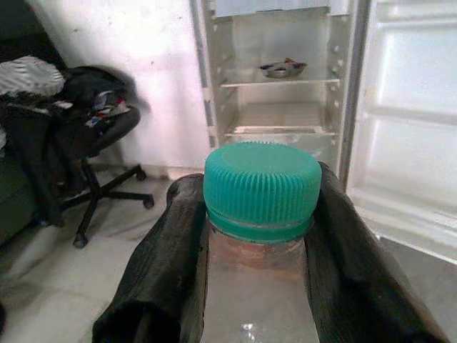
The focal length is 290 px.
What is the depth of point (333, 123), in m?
0.91
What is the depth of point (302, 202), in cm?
6.5
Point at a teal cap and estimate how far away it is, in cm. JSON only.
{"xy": [261, 188], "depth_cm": 6.2}
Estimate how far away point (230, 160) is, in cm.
7.3
